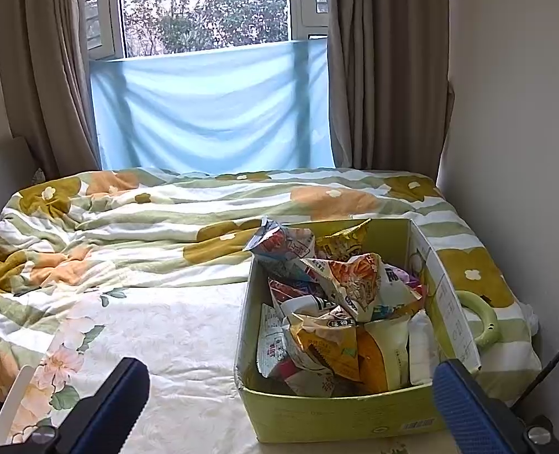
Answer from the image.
The estimated depth of the spot at (322, 410) from the camera is 28.0 centimetres.
Looking at the yellow-green cardboard box at (343, 415) and the spot at (178, 253), the camera sits closer to the yellow-green cardboard box at (343, 415).
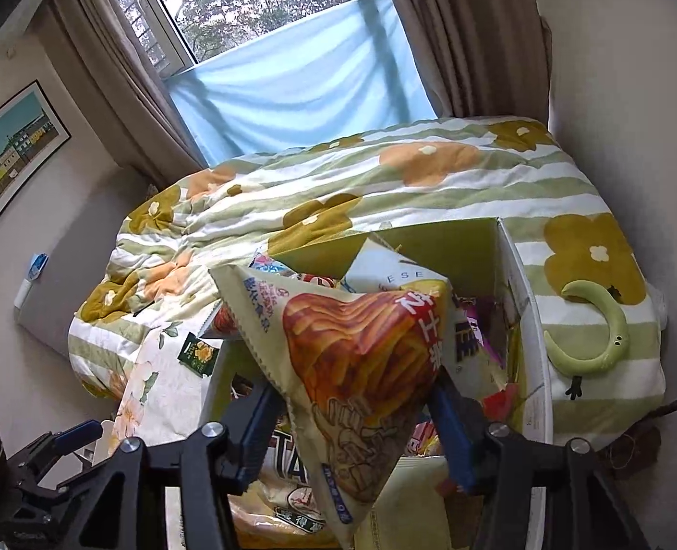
The estimated depth of the carton at (530, 354) from the camera is 15.5 centimetres.
Looking at the spot at (341, 448) and the spot at (482, 141), the camera sits closer to the spot at (341, 448).
